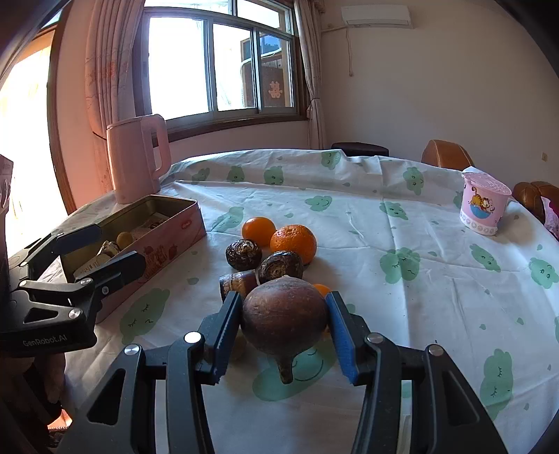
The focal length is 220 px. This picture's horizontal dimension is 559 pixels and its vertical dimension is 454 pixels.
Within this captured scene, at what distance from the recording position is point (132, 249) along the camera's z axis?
184 millimetres

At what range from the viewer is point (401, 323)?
0.465 feet

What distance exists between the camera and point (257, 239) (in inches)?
9.36

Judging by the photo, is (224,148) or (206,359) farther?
(224,148)

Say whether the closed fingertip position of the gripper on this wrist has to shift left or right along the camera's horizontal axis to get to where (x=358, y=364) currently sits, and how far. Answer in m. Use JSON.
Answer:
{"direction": "right", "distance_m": 0.026}

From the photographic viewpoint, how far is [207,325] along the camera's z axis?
0.083 meters

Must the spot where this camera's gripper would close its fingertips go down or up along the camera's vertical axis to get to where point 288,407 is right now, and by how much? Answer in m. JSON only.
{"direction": "down", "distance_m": 0.065}

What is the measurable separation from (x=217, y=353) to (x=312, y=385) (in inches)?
3.19

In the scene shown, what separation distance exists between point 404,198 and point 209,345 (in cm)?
39.1

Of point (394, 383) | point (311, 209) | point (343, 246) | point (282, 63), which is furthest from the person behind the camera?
point (282, 63)

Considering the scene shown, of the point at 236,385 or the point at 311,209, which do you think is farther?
the point at 311,209

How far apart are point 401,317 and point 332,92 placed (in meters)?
2.648

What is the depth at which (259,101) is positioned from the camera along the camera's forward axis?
1618mm

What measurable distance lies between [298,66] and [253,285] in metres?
2.508

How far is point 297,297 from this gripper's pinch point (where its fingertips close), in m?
0.031

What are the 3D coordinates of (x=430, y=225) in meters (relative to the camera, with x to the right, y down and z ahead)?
(0.225, -0.023, 0.267)

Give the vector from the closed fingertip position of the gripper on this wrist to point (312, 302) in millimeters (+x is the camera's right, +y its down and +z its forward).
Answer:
(14, -6, -29)

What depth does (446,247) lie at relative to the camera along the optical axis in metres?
0.220

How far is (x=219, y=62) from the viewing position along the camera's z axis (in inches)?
46.85

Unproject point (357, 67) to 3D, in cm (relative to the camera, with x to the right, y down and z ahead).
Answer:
(85.2, -194.3, 170.2)

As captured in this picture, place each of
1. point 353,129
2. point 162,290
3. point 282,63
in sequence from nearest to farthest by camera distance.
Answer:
point 162,290, point 282,63, point 353,129

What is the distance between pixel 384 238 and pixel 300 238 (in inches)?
4.53

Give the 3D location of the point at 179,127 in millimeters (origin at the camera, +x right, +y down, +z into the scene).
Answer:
(-663, -729, 1134)

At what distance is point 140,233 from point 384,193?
434 mm

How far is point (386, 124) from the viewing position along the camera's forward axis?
1.893 meters

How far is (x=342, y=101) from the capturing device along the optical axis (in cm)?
202.7
